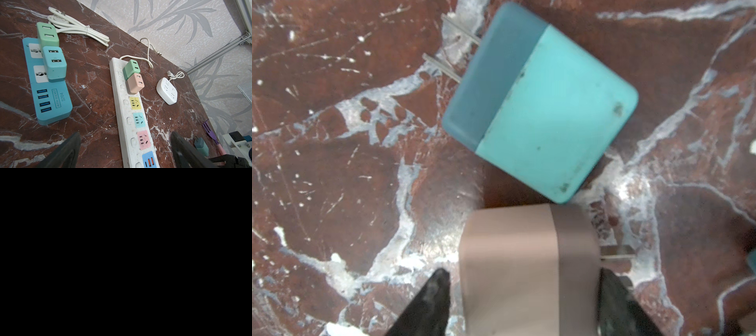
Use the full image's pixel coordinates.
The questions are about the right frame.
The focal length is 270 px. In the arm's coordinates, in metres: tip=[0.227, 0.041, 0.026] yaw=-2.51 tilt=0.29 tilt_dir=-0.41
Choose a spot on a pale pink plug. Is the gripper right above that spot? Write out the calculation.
Pale pink plug: pixel (510, 250)
Spot straight below the gripper: (515, 281)
Gap right in the picture ≈ -0.001 m
Gap up in the picture ≈ 0.016 m
Picture right, in the arm's axes = (cos(yaw), sin(yaw)) = (cos(-2.51), sin(-2.51)) = (-0.807, -0.590)
Picture up, in the arm's axes = (-sin(yaw), cos(yaw)) = (0.590, -0.807)
Move = gap right · picture right + gap up · picture up = -0.001 · (-0.807, -0.590) + 0.016 · (0.590, -0.807) = (0.010, -0.012) m
New position = tip + move = (0.227, 0.041) + (0.010, -0.012) = (0.237, 0.029) m
Distance to move = √(0.010² + (-0.012)²) = 0.016 m
Lined up (within 0.02 m)? 0.016 < 0.02, so yes
